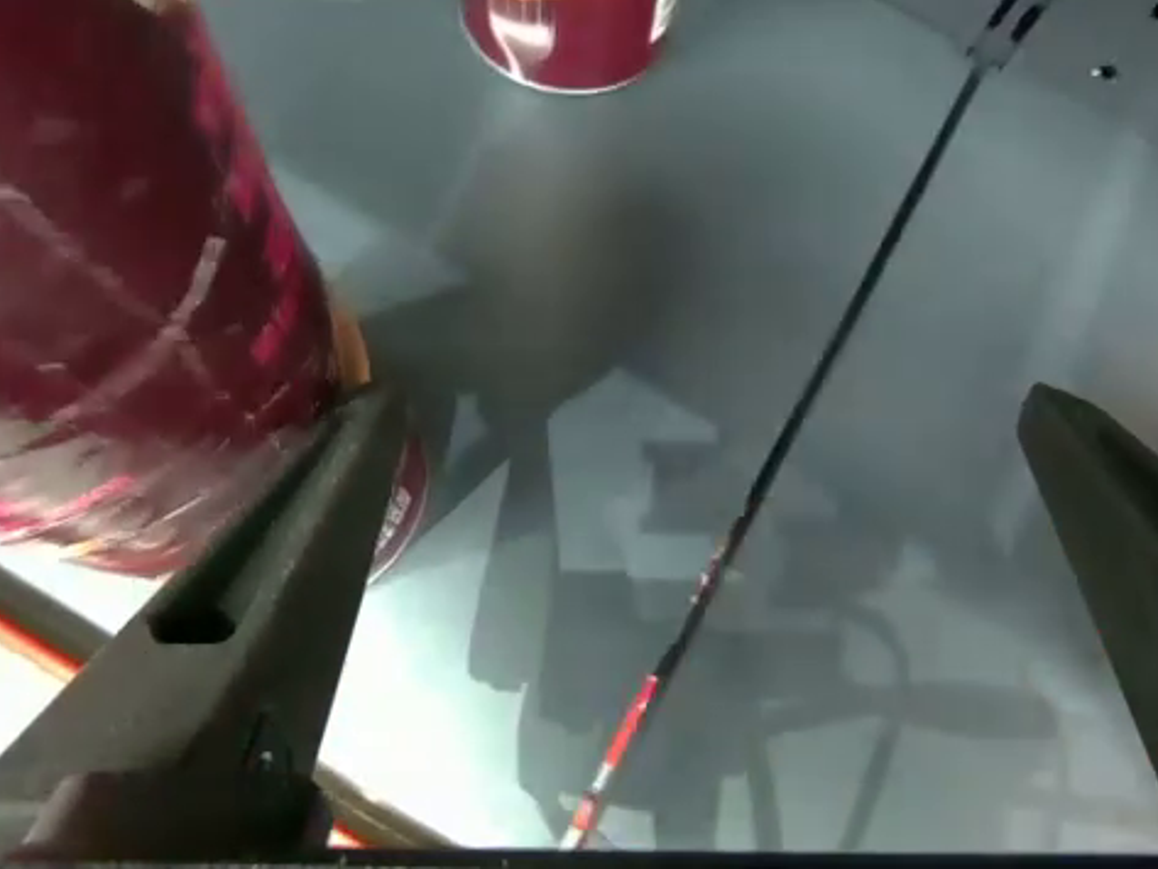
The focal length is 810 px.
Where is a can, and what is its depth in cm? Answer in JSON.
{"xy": [571, 37], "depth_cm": 23.8}
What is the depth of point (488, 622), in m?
0.202
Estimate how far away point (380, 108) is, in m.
0.251
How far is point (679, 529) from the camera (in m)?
0.218
